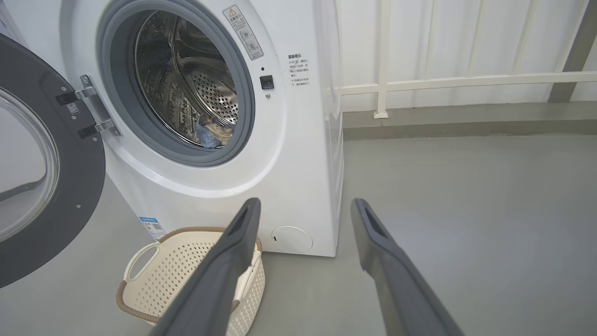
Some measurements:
The surface at (86, 205) sits 45.7 cm from the camera.
The depth of the surface at (126, 288) is 45.0 cm.
Relative to the camera, the surface at (433, 81) sits at a depth of 100.6 cm.
The surface at (148, 238) is at a depth of 74.0 cm.
